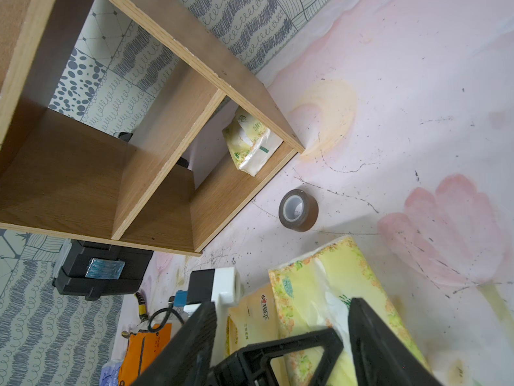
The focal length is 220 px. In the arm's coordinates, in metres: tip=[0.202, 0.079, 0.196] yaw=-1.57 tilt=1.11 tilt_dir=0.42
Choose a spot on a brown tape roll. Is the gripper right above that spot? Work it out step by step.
Brown tape roll: at (299, 205)
Where the gripper would land: (397, 313)
Error right in the image ≈ -0.098 m
Error up in the image ≈ 0.130 m
Image right, in the arm's axes = (cos(yaw), sin(yaw)) = (cos(-1.57), sin(-1.57)) = (0.001, -1.000)
Image up, in the arm's axes = (-sin(yaw), cos(yaw)) = (1.000, 0.001)
Move = error right × image right + error up × image up = -0.098 × (0.001, -1.000) + 0.130 × (1.000, 0.001) = (0.130, 0.098) m
New position = tip + move = (0.202, 0.079) + (0.130, 0.098) = (0.332, 0.177) m
Distance to move = √(0.130² + 0.098²) = 0.163 m
Lined up (within 0.02 m)? 0.163 ≥ 0.02, so no
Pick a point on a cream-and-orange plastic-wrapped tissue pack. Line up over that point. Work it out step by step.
Cream-and-orange plastic-wrapped tissue pack: at (316, 283)
Where the gripper would land: (397, 313)
Error right in the image ≈ -0.047 m
Error up in the image ≈ 0.022 m
Image right, in the arm's axes = (cos(yaw), sin(yaw)) = (cos(-1.57), sin(-1.57)) = (0.001, -1.000)
Image up, in the arm's axes = (-sin(yaw), cos(yaw)) = (1.000, 0.001)
Move = error right × image right + error up × image up = -0.047 × (0.001, -1.000) + 0.022 × (1.000, 0.001) = (0.022, 0.047) m
New position = tip + move = (0.202, 0.079) + (0.022, 0.047) = (0.224, 0.126) m
Distance to move = √(0.022² + 0.047²) = 0.052 m
Lined up already (within 0.02 m)? 0.052 ≥ 0.02, so no
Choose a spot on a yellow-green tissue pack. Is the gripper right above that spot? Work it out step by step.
Yellow-green tissue pack: at (254, 143)
Where the gripper would land: (397, 313)
Error right in the image ≈ -0.156 m
Error up in the image ≈ 0.237 m
Image right, in the arm's axes = (cos(yaw), sin(yaw)) = (cos(-1.57), sin(-1.57)) = (0.001, -1.000)
Image up, in the arm's axes = (-sin(yaw), cos(yaw)) = (1.000, 0.001)
Move = error right × image right + error up × image up = -0.156 × (0.001, -1.000) + 0.237 × (1.000, 0.001) = (0.237, 0.156) m
New position = tip + move = (0.202, 0.079) + (0.237, 0.156) = (0.439, 0.235) m
Distance to move = √(0.237² + 0.156²) = 0.284 m
Lined up (within 0.02 m)? 0.284 ≥ 0.02, so no
